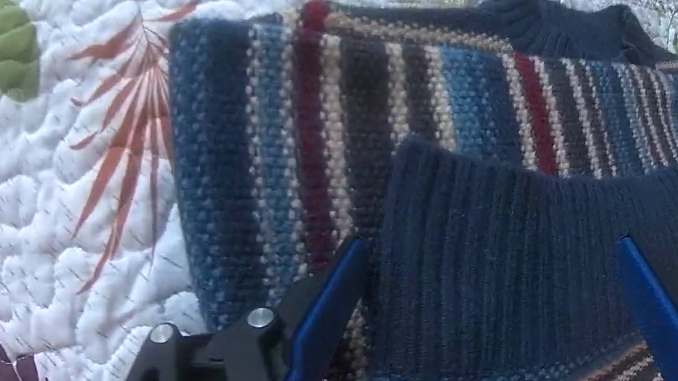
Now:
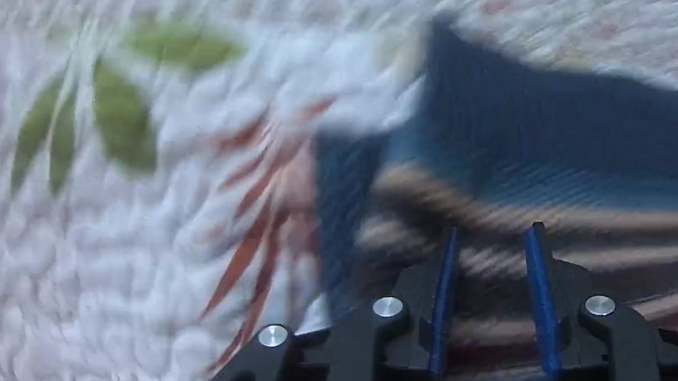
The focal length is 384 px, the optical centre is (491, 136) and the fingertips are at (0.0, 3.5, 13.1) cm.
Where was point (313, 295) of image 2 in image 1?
[172, 201]
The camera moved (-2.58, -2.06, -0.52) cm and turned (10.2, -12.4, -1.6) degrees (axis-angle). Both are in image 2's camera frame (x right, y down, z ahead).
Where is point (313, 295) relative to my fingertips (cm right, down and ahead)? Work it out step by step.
Same point in image 1: (172, 201)
Lens distortion: too large to triangulate
Depth ≈ 12.4 cm
Right of the camera ≈ -6.7 cm
Down from the camera ≈ 6.0 cm
From the fingertips = (right, down, depth) - fingertips = (-6.7, 6.0, 12.4) - (0.0, 3.5, 13.1) = (-6.7, 2.5, -0.7) cm
Between the fingers? no
